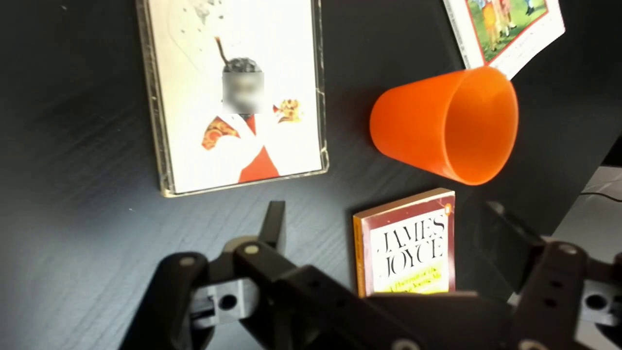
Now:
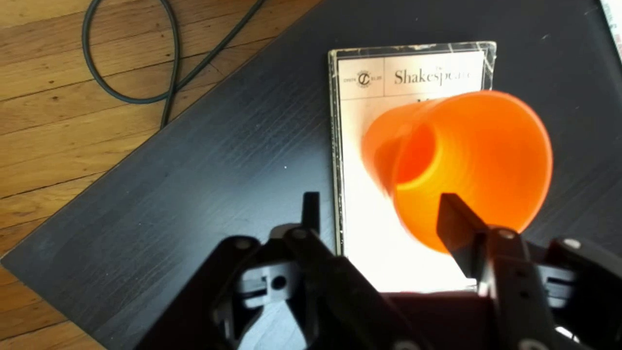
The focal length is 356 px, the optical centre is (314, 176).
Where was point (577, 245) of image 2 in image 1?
on the gripper
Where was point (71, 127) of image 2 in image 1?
out of view
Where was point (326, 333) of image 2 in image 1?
on the gripper
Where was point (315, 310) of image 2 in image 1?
on the gripper
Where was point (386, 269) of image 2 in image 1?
[226, 161]
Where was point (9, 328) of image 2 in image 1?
out of view
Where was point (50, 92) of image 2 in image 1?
out of view
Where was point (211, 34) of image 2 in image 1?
out of view
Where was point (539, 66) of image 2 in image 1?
out of view
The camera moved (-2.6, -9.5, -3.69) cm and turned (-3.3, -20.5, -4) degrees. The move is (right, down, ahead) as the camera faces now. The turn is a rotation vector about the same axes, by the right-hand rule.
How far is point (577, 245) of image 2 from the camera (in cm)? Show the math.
Match in image 1: it moves with the camera, so can't triangulate
Estimated depth ~ 11.4 cm
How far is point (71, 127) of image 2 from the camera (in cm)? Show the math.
Match in image 1: out of view, so can't triangulate
Estimated depth ~ 74.7 cm
